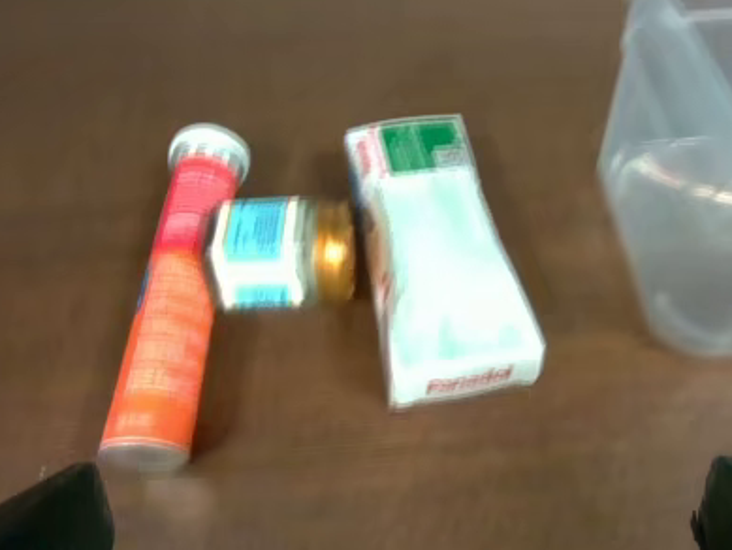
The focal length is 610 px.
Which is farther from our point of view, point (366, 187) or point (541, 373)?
point (366, 187)

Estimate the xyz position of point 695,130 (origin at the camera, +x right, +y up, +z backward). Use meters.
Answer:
(0.091, 0.040, -0.162)

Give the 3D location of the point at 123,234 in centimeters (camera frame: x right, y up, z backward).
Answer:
(-10.8, 1.8, -28.2)

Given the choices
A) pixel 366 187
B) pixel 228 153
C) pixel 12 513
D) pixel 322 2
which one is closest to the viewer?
pixel 12 513

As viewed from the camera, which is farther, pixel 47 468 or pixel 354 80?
pixel 354 80

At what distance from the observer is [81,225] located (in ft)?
0.94

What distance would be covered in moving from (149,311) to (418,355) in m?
0.10

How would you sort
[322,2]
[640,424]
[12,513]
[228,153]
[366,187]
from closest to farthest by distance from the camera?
[12,513] < [640,424] < [366,187] < [228,153] < [322,2]

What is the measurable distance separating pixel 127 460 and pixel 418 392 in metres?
0.10

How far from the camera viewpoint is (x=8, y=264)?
0.28 m

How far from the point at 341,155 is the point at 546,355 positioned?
0.14 metres

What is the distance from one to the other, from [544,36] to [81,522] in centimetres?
34.2

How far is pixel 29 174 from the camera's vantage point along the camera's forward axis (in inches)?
12.25

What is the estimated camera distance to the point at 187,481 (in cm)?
21.2

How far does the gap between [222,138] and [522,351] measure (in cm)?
15.6

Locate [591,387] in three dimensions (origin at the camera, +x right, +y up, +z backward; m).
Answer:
(0.083, -0.041, -0.218)

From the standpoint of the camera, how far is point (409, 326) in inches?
8.08

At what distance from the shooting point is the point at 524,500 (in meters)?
0.20

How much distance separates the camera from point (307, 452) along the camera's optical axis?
214 mm

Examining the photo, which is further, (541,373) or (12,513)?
(541,373)

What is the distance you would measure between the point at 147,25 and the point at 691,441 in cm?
37.1

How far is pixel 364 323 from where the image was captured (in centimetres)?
24.3

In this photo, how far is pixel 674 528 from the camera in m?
0.19
